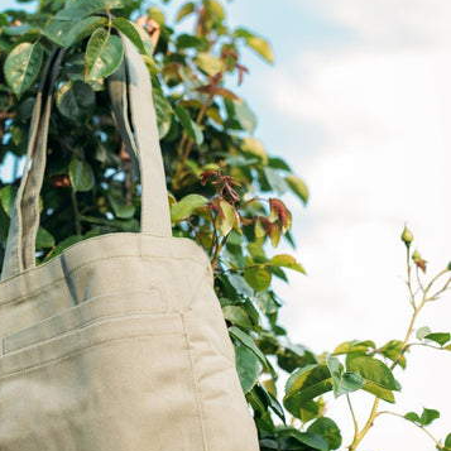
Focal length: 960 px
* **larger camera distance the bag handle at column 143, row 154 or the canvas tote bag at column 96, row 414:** the bag handle
